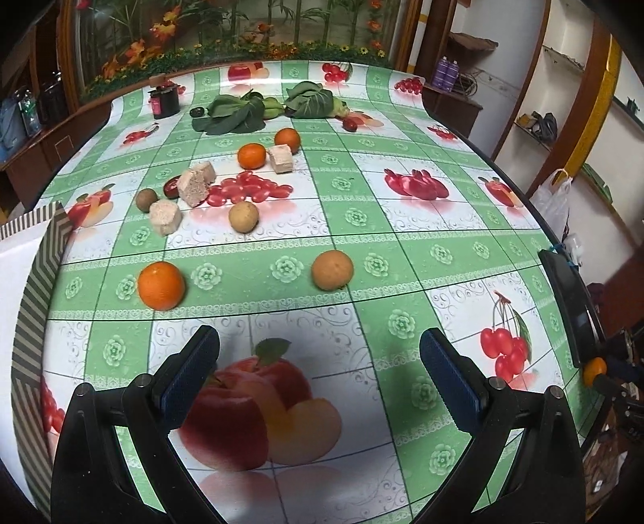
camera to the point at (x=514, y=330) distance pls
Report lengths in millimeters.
About 161 mm

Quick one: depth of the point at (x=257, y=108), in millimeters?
About 311 mm

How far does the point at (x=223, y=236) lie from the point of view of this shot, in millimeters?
About 187 mm

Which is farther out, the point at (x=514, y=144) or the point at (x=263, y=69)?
The point at (x=514, y=144)

